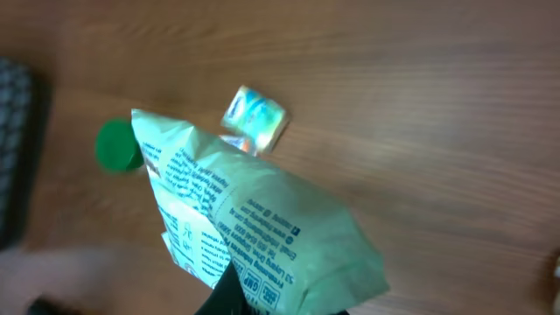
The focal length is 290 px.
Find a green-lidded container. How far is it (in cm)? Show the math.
Position in the image: (119, 157)
Edge pixels: (107, 121), (124, 170)
Size in the image = √((124 - 107)² + (170 - 121)²) = 52 px
True size ≈ 6.5 cm
Depth = focal length · true size / size in the image = 290 · 6.5 / 52 = 36.2 cm
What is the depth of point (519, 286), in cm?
27.3
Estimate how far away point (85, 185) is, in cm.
47.2
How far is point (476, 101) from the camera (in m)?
0.293
